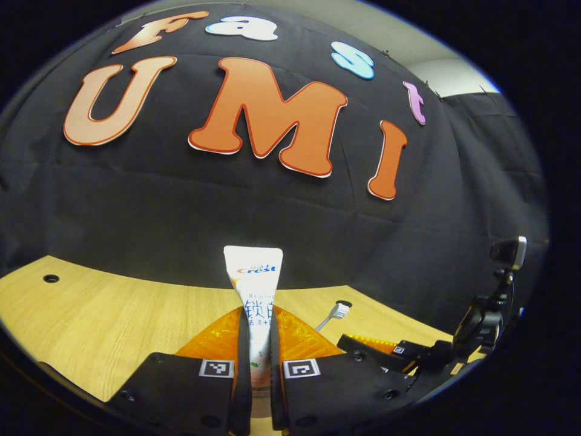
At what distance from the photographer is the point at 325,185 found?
0.526 meters

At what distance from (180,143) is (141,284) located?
17.12 inches

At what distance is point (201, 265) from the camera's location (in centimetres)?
44.9

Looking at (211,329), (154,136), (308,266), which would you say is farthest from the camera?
(308,266)

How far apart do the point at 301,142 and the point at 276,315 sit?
1.489 feet

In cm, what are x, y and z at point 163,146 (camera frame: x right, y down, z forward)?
(-26.9, -18.1, 32.8)

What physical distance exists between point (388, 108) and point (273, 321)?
822 millimetres

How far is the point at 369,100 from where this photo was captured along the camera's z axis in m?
0.521

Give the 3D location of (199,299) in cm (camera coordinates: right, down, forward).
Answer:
(-23.1, 24.6, 42.6)

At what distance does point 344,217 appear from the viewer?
0.576 m

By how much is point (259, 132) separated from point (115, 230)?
445 mm

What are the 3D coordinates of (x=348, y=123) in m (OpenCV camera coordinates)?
(0.188, -0.322, 0.507)

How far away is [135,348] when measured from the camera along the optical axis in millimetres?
173

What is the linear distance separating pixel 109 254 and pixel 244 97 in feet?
1.871

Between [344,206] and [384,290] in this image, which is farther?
[384,290]

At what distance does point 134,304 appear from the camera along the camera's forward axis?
29.3cm

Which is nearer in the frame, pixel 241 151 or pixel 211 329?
pixel 211 329

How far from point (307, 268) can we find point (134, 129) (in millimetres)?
644

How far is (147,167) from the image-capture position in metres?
0.325

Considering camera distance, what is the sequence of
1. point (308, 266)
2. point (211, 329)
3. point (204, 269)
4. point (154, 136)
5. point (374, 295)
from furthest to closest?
point (374, 295) → point (308, 266) → point (204, 269) → point (154, 136) → point (211, 329)

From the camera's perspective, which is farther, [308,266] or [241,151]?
[308,266]

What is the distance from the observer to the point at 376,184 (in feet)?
1.974

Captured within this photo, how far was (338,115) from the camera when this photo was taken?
48.7 cm
